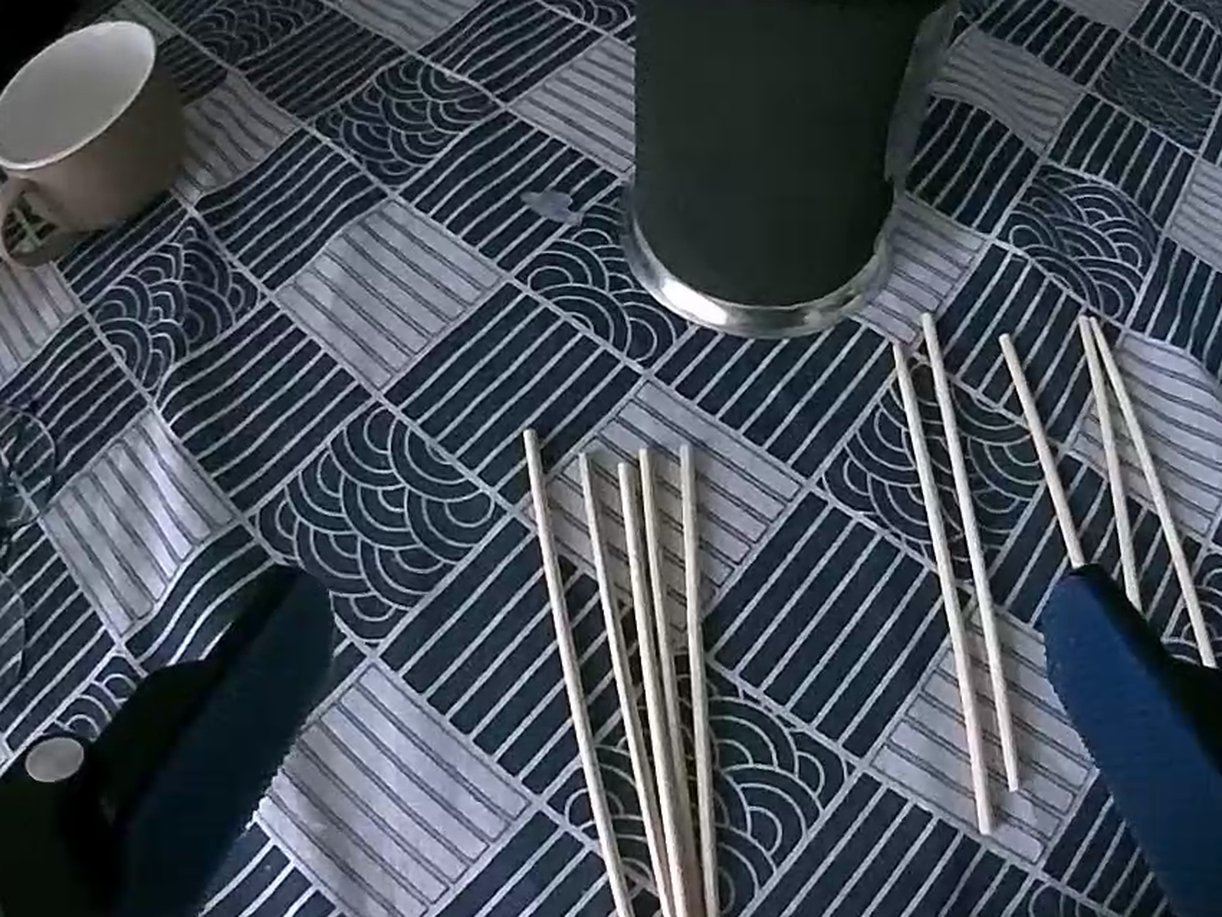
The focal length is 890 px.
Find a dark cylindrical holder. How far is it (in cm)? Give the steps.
Position in the image: (795, 132)
Edge pixels: (636, 79), (929, 85)
Apparent size = sqrt((929 - 636)**2 + (85 - 79)**2) = 293 px
Real size ~ 9.8 cm
Distance = focal length * real size / apparent size = 890 * 9.8 / 293 = 29.8 cm
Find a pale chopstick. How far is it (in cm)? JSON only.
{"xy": [978, 775], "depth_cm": 26.1}
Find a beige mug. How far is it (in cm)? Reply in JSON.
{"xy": [43, 132], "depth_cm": 34.8}
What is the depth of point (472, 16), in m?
0.465
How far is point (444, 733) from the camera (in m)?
0.268
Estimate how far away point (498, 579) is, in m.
0.299
